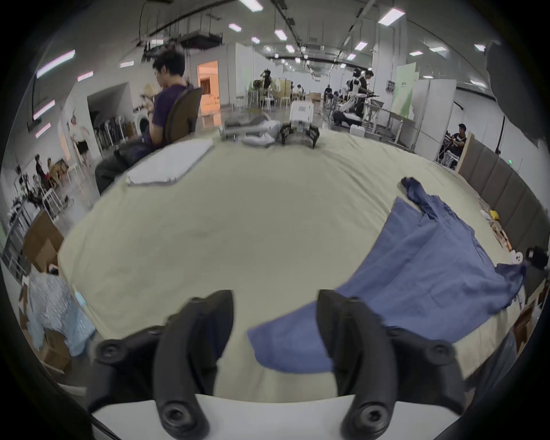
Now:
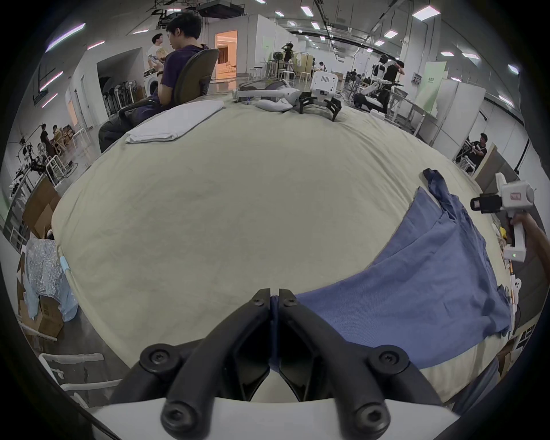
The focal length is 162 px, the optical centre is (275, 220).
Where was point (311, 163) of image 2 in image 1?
[295, 195]
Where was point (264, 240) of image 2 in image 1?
[262, 266]
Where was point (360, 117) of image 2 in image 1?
[339, 139]
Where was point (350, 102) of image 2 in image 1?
[330, 121]
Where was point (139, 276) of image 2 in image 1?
[160, 304]
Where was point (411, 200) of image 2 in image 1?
[389, 211]
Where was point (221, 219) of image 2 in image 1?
[225, 253]
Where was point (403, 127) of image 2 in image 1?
[383, 137]
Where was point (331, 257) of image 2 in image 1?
[318, 273]
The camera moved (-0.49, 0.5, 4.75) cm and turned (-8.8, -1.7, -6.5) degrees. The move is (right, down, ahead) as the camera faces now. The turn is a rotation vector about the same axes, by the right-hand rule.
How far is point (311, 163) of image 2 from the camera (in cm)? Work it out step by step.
Match in image 1: (295, 195)
Lens distortion: small
With the camera's turn undone = (295, 195) rotated by (8.8, 1.7, 6.5) degrees = (305, 171)
Parallax in y = 171 − 163 = 8 px, too small to triangulate
Estimated depth ≈ 29.4 cm
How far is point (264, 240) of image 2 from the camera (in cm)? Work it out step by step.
Match in image 1: (262, 266)
Lens distortion: small
With the camera's turn undone = (262, 266) rotated by (8.8, 1.7, 6.5) degrees = (264, 239)
Parallax in y = 239 − 240 = -1 px, too small to triangulate
Estimated depth ≈ 18.7 cm
